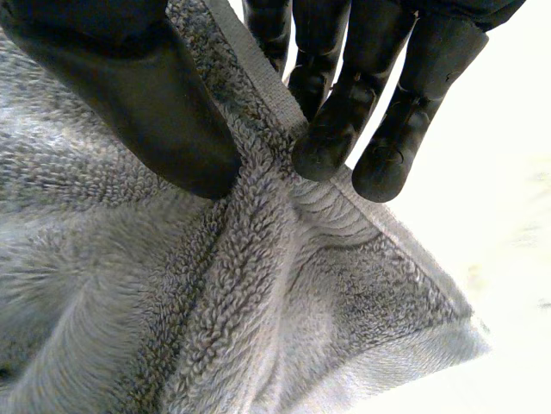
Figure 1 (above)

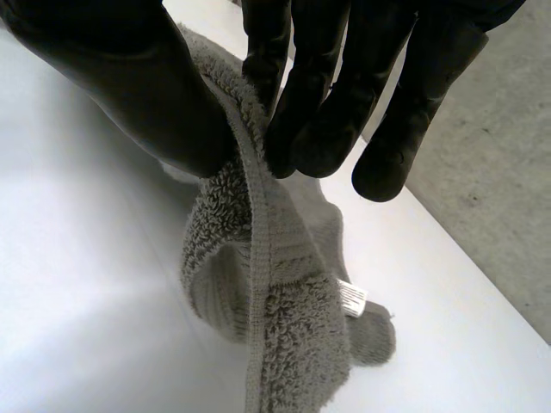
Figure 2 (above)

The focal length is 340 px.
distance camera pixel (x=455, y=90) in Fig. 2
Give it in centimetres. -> 59.4 cm
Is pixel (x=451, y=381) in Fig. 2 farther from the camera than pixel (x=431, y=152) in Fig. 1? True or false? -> False
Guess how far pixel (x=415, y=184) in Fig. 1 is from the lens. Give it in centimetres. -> 55.1 cm
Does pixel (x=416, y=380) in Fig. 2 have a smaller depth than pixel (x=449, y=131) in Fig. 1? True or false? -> True
